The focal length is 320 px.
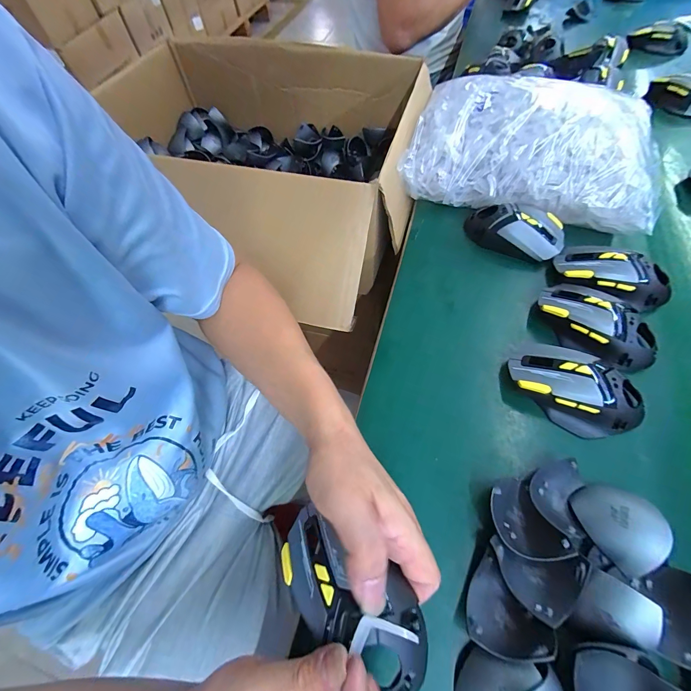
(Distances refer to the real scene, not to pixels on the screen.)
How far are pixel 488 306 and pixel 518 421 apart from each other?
139mm

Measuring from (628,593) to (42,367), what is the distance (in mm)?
404

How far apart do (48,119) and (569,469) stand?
0.433 m

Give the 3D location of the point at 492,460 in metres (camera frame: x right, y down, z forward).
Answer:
(0.136, 0.107, 0.296)

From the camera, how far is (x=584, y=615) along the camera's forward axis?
0.224m

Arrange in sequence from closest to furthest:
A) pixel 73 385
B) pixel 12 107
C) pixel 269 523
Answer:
1. pixel 12 107
2. pixel 73 385
3. pixel 269 523

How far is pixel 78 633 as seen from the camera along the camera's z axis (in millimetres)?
327

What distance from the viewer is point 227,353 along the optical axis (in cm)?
33.7

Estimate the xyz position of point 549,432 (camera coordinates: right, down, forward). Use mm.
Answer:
(193, 82, 302)

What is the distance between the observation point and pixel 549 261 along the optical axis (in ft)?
1.280

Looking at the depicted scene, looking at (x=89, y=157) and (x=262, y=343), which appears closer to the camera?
(x=89, y=157)

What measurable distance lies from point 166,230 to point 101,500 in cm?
23.6

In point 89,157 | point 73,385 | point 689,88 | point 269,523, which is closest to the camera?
point 89,157

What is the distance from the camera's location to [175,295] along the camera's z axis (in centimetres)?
27.2

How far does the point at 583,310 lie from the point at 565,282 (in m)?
0.054

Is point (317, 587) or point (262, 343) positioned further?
point (262, 343)

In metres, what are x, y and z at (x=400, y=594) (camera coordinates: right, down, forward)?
(0.036, 0.162, 0.208)

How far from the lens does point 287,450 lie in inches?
16.33

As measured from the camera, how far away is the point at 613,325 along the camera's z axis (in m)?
0.313

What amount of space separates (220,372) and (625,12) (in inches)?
51.92

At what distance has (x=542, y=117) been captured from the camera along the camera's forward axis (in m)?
0.405

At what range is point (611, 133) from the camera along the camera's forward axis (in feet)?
1.257
